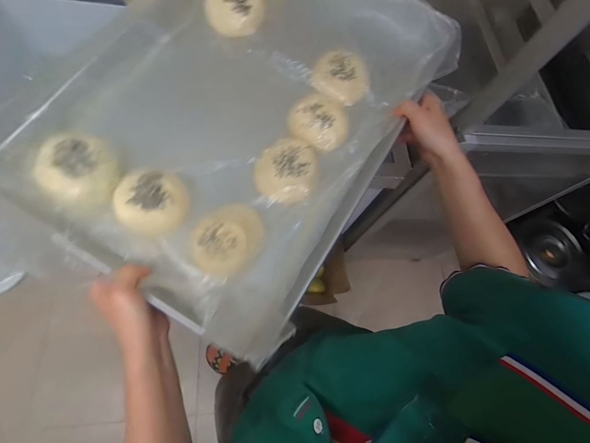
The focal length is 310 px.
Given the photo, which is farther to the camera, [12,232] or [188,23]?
[188,23]

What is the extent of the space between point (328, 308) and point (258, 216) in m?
1.15

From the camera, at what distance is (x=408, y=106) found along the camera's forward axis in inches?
17.93

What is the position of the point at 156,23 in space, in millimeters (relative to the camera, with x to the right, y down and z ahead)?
(-207, -294, 469)

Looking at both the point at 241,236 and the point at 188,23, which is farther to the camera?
the point at 188,23

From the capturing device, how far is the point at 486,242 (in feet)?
1.40

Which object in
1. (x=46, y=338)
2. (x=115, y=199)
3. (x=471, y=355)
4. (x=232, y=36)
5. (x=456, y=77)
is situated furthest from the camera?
(x=46, y=338)

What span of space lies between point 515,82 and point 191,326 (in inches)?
25.25

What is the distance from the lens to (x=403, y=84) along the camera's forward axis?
50.6 centimetres

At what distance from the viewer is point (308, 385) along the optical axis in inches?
11.19

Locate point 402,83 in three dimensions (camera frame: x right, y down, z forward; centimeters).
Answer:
(17.4, -22.1, 50.7)

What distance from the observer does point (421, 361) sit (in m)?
0.24

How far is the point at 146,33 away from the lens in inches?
18.21

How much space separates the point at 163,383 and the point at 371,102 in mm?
482

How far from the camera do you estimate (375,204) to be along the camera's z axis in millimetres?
963

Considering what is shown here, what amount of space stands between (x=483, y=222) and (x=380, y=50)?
0.33 meters

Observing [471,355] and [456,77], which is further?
[456,77]

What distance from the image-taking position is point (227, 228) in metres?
0.40

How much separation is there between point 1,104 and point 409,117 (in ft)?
4.37

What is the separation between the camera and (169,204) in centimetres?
39.8

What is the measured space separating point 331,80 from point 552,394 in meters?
0.45

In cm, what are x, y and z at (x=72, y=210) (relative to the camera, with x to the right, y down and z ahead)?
(-26.2, -1.3, 36.9)

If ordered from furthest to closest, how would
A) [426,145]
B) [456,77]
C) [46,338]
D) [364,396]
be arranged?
[46,338] > [456,77] > [426,145] > [364,396]
